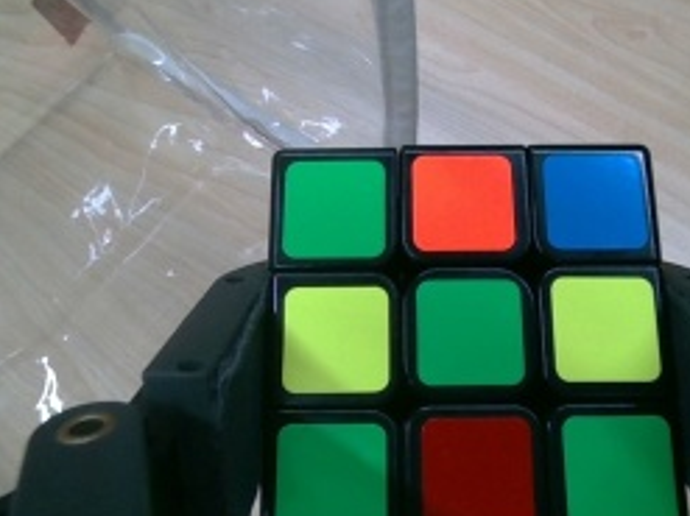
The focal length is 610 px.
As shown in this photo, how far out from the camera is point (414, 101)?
0.17 metres

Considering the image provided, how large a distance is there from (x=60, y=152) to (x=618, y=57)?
11.32 inches

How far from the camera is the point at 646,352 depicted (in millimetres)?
81

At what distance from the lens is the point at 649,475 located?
7.6cm

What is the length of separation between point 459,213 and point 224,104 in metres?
0.25

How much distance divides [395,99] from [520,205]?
92 mm

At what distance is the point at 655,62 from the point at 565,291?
0.26m

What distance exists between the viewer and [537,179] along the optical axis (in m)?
0.09

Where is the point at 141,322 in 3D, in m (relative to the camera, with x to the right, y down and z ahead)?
(-0.090, 0.029, 0.281)

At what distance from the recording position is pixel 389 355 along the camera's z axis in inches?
3.36

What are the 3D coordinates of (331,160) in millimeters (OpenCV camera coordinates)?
(-2, -15, 95)

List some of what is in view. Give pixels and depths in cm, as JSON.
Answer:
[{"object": "cube", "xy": [470, 341], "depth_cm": 8.5}, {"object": "bag", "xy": [79, 188], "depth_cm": 31.3}]

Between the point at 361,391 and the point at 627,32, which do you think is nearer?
the point at 361,391

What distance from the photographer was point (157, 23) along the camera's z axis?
0.35 m

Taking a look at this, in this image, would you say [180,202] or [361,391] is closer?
[361,391]

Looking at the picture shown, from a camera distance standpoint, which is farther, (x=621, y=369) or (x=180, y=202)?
(x=180, y=202)

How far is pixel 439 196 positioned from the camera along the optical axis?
9.1cm

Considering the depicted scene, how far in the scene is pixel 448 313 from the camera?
0.09 metres
